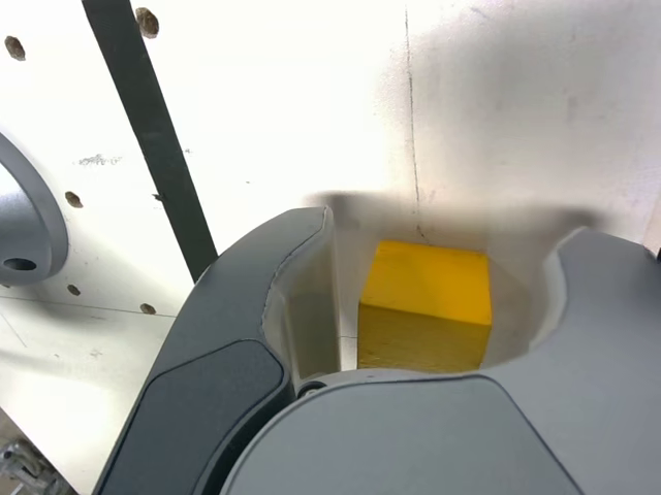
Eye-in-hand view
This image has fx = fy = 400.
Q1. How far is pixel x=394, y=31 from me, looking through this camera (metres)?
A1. Approximately 0.118 metres.

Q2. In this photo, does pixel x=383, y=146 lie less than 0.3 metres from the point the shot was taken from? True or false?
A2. True.

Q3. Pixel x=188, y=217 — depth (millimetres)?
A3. Approximately 181 millimetres.

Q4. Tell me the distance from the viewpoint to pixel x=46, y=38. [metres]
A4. Approximately 0.151 metres.

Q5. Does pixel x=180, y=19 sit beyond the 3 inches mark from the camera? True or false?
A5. True.

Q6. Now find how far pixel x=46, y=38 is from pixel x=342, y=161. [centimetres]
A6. Approximately 12.2 centimetres.

